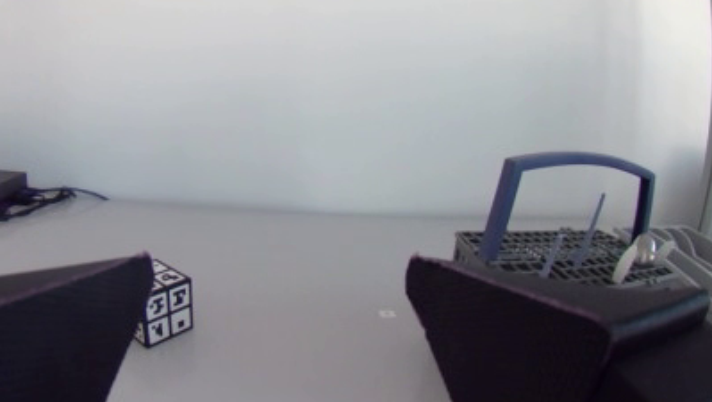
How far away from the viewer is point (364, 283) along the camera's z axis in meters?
0.542

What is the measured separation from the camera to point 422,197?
0.866m

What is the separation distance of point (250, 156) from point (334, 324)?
0.449 metres

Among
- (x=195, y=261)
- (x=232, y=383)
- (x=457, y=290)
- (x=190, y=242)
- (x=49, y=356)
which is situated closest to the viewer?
(x=49, y=356)

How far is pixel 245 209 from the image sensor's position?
78.2cm

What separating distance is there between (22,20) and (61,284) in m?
0.945

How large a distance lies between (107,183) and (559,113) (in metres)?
1.043

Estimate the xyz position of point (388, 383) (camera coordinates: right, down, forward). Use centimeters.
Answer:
(3.5, 16.7, 34.6)

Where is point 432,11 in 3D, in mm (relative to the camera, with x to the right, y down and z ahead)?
(172, -383, 764)

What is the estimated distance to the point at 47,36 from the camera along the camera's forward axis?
24.42 inches

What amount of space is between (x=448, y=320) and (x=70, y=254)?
1.882 ft

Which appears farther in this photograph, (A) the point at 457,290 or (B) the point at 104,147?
(B) the point at 104,147

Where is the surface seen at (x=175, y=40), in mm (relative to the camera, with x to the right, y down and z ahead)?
(-344, -313, 686)

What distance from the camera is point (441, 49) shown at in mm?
789

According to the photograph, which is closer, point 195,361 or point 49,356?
point 49,356

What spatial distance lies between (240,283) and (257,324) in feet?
0.322

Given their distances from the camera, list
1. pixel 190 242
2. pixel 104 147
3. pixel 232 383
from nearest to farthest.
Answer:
pixel 232 383, pixel 190 242, pixel 104 147

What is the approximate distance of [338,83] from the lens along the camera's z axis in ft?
2.523

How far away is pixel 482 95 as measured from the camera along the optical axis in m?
0.833

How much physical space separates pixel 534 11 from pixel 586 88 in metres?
0.238

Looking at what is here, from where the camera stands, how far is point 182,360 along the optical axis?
13.05 inches

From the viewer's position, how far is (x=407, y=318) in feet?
1.515

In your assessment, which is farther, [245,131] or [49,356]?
[245,131]
